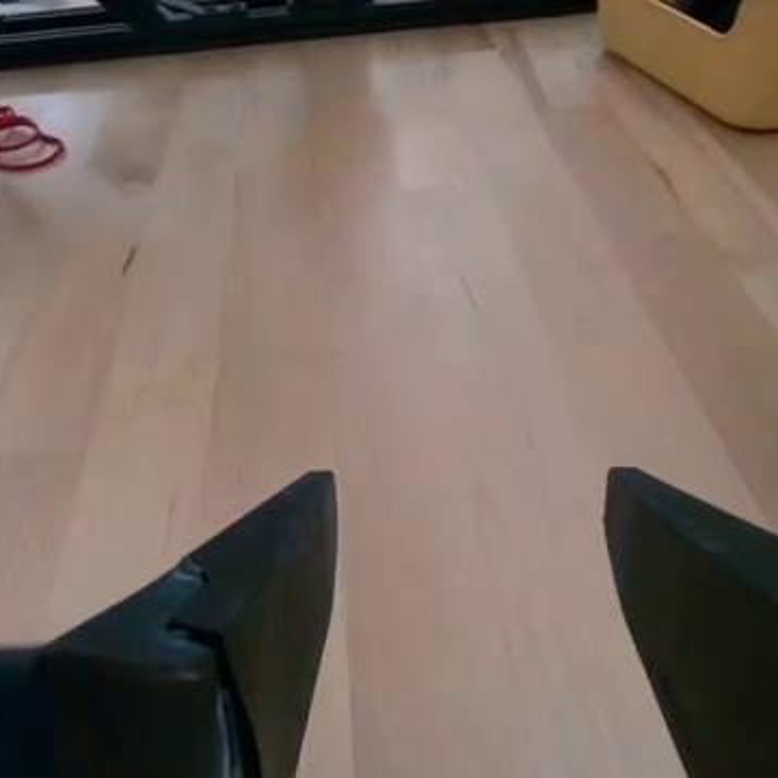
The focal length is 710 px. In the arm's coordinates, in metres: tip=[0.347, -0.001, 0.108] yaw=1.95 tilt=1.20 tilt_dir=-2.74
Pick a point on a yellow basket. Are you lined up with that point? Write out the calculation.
Yellow basket: at (776, 74)
Where the gripper would land if it went straight down: (465, 775)
Offset right in the image ≈ 0.191 m
Offset up in the image ≈ 0.333 m
Image right, in the arm's axes = (cos(yaw), sin(yaw)) = (cos(1.95), sin(1.95)) = (-0.370, 0.929)
Image up, in the arm's axes = (-sin(yaw), cos(yaw)) = (-0.929, -0.370)
Move = offset right × image right + offset up × image up = 0.191 × (-0.370, 0.929) + 0.333 × (-0.929, -0.370) = (-0.380, 0.054) m
New position = tip + move = (0.347, -0.001) + (-0.380, 0.054) = (-0.033, 0.053) m
Distance to move = √((-0.380)² + 0.054²) = 0.384 m
Lined up (within 0.02 m)? 0.384 ≥ 0.02, so no
